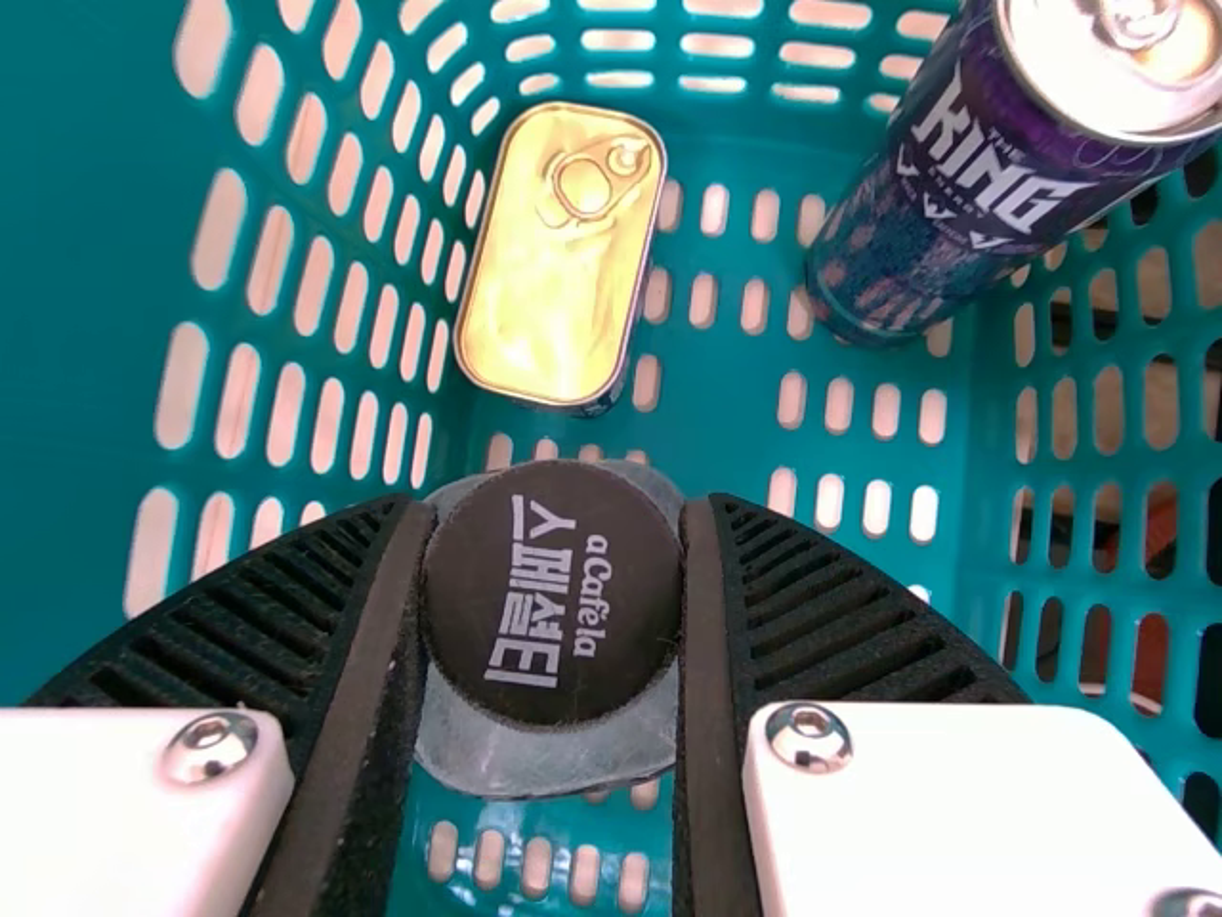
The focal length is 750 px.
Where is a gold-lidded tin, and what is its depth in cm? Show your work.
Pixel: (566, 234)
Opposite edges: (529, 401), (590, 107)
Apparent span = sqrt((590 - 529)^2 + (401 - 107)^2) = 300 px
Physical span: about 10.4 cm
Depth = focal length * physical span / apparent span = 750 * 10.4 / 300 = 26.0 cm
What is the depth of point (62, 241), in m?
0.12
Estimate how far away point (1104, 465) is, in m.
0.21
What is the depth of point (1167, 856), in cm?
5.6
